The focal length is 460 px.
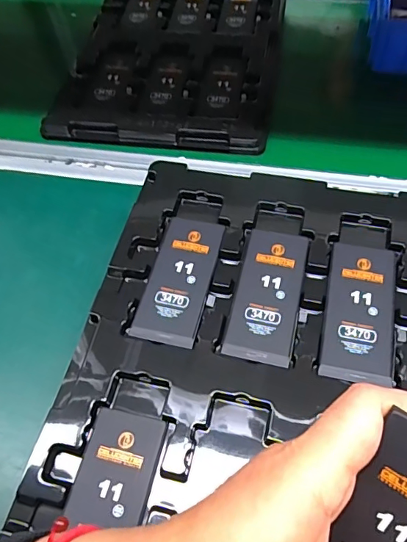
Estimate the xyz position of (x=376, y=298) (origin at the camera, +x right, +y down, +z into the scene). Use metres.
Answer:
(0.114, 0.018, 0.303)

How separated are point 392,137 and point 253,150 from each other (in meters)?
0.244

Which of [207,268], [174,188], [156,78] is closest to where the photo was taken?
[207,268]

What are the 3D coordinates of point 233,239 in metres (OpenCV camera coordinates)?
(0.022, -0.023, 0.335)

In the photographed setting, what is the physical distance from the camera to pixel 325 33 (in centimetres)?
95.0

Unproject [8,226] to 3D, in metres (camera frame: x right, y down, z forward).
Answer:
(-0.181, -0.041, 0.432)

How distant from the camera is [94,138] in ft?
1.534

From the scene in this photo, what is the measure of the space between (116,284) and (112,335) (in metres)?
0.039

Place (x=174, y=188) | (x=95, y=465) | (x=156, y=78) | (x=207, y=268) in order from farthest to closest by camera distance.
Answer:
1. (x=156, y=78)
2. (x=174, y=188)
3. (x=207, y=268)
4. (x=95, y=465)

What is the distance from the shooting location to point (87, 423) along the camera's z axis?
27.5 centimetres

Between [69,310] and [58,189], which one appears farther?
[58,189]

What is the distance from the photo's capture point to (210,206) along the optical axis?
1.159ft

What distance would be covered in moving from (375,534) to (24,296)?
12.04 inches

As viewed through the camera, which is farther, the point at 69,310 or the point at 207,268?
the point at 69,310

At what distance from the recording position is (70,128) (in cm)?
46.6

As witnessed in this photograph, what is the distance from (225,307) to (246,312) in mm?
15

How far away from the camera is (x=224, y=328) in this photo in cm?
30.0

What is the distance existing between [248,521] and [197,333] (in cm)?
15.3

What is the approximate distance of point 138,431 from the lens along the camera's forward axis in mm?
273

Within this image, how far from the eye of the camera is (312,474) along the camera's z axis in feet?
0.521

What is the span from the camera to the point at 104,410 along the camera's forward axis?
28.0 cm

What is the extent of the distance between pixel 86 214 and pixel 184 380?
0.213 meters

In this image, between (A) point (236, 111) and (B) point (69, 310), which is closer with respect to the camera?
(B) point (69, 310)
